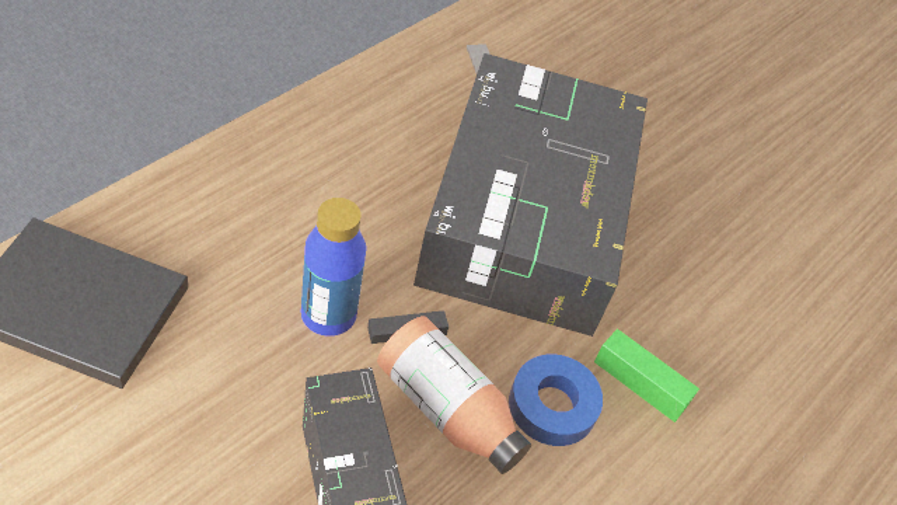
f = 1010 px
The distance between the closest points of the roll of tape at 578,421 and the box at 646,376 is 0.8 in.
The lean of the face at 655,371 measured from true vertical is 89°.
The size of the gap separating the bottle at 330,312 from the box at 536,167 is 2.0 in.
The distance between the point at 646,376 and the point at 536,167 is 7.5 in.
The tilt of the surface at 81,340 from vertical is 90°.
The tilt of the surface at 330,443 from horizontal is 1°.
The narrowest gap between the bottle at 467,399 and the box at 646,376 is 3.9 in.
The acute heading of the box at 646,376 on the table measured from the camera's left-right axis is 39°.
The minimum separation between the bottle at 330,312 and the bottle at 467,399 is 1.8 in.
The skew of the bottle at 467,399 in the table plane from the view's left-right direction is 47°.
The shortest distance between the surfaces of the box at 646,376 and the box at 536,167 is 0.6 in.
